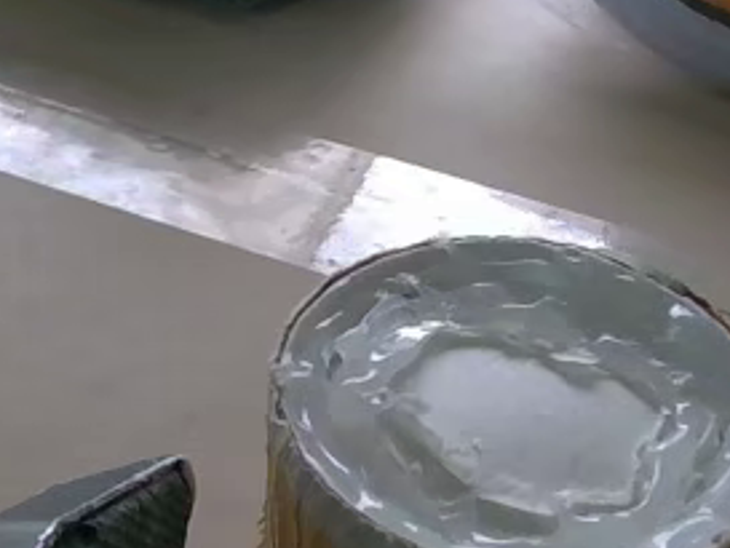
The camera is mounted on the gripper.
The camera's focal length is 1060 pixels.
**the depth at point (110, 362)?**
226 mm

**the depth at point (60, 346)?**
229 mm

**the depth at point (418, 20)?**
374 mm

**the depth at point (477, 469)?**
98 mm

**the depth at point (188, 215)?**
271 mm

